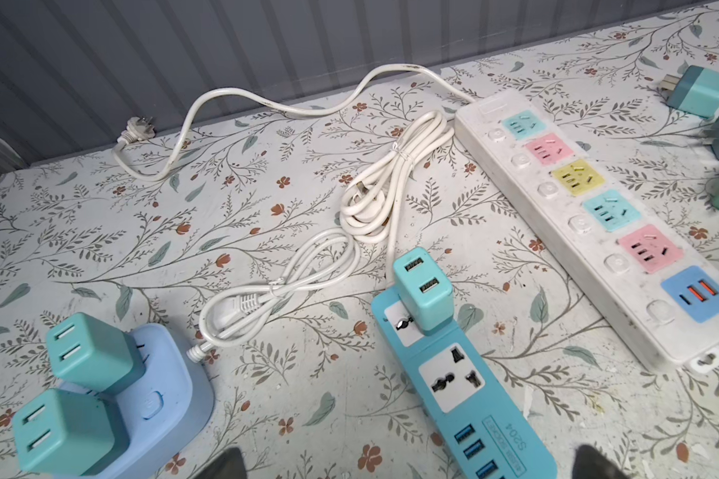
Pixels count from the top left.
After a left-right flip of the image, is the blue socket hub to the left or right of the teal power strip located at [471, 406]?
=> right
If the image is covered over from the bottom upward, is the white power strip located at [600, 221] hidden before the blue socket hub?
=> no
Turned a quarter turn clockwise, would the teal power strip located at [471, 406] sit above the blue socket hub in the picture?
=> no
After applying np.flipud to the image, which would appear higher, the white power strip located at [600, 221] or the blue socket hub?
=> the blue socket hub
